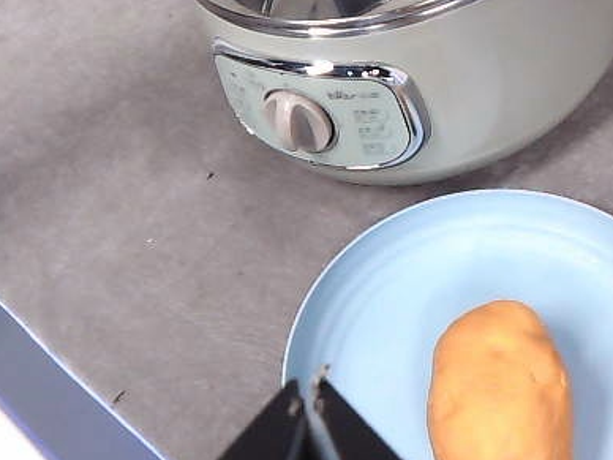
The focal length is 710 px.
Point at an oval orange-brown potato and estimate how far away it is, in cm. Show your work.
Position in the image: (501, 405)
Edges: (428, 413), (571, 413)
Apparent size = 571 - 428 = 143 px
Physical size ~ 5.8 cm
Depth = focal length * physical size / apparent size = 710 * 5.8 / 143 = 28.8 cm
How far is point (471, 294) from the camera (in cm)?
37.8
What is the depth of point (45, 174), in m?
0.54
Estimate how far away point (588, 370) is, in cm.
34.1
